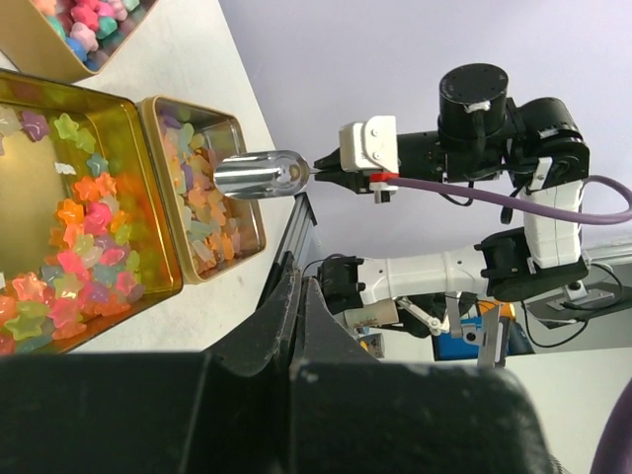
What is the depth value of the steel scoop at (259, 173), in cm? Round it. 43 centimetres
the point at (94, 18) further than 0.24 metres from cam yes
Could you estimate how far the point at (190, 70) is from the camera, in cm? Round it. 52 centimetres
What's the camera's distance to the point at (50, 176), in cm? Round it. 29 centimetres
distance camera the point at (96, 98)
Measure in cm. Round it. 30 centimetres
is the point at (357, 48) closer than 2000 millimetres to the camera yes
